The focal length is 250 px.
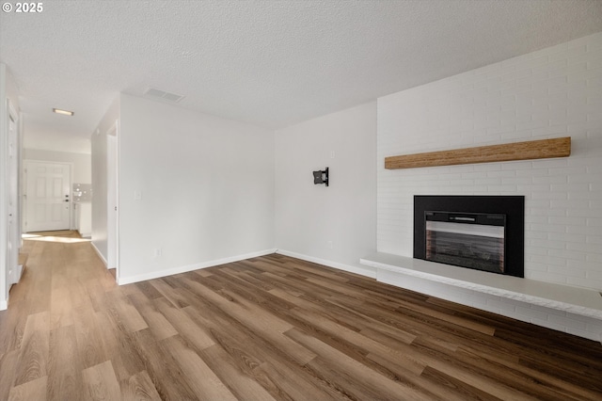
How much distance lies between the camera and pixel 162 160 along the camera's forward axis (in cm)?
371

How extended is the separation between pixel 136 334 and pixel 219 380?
1.02 metres

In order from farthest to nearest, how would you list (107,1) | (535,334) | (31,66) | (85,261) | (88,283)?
(85,261), (88,283), (31,66), (535,334), (107,1)

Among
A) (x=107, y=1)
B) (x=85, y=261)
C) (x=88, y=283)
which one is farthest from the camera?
(x=85, y=261)

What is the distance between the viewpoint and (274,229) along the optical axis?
530 cm

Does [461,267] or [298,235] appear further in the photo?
[298,235]

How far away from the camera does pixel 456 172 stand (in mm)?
2895

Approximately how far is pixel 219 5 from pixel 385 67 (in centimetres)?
171

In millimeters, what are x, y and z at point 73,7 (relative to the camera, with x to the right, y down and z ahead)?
(-1626, -1384, 1824)

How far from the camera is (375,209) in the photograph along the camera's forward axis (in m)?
3.69

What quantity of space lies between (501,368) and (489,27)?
259 cm

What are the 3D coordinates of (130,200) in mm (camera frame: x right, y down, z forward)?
(-2297, -6, 3428)

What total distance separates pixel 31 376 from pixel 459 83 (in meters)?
4.45

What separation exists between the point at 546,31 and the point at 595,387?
2642 millimetres

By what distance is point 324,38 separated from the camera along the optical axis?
7.22ft

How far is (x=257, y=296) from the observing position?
2975 mm

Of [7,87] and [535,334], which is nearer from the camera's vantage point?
[535,334]

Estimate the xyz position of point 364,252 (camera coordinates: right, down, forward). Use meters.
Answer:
(0.95, 0.78, 3.83)

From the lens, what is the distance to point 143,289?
320cm

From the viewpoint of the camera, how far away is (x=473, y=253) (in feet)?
9.32

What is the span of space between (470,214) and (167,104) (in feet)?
13.9

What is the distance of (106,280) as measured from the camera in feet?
11.6

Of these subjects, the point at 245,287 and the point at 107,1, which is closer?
the point at 107,1
